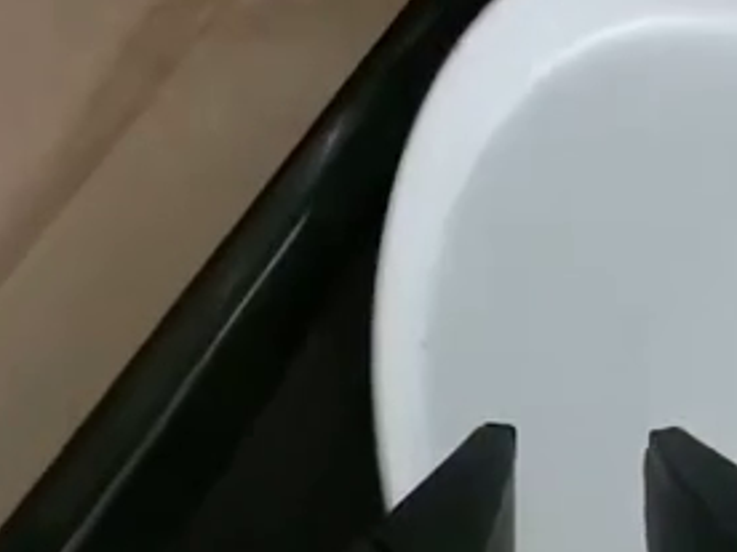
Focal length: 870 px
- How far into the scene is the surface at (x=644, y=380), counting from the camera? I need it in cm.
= 18.5
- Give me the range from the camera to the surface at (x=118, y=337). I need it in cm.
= 15.9
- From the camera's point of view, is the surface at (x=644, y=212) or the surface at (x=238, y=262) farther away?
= surface at (x=644, y=212)
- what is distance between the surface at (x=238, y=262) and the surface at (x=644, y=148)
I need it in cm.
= 10.0
